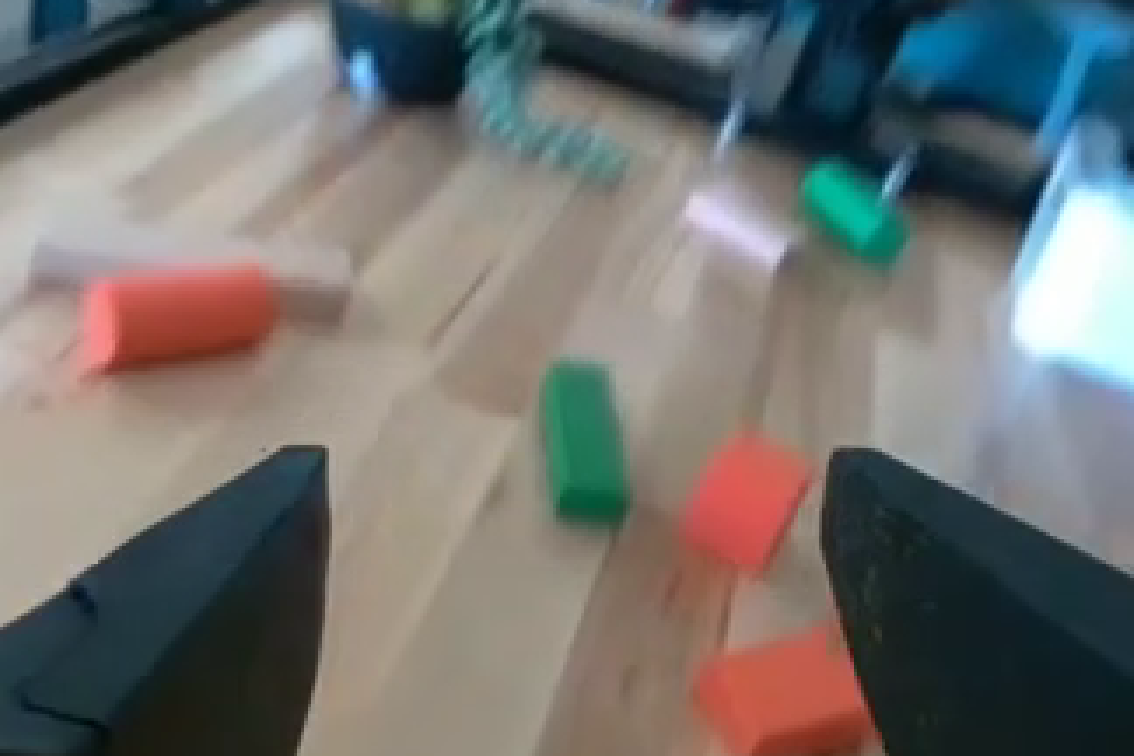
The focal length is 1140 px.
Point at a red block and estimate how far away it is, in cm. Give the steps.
Position in the image: (750, 488)
Edges: (717, 555), (772, 446)
Apparent span = √((772 - 717)² + (555 - 446)²) = 122 px
Actual span ≈ 4.2 cm
Depth = focal length · actual span / apparent span = 1140 · 4.2 / 122 = 39.2 cm
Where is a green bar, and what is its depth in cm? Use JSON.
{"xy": [586, 474], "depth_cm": 38.5}
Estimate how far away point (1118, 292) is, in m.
0.540
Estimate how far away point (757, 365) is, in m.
0.499
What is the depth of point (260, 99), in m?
0.618
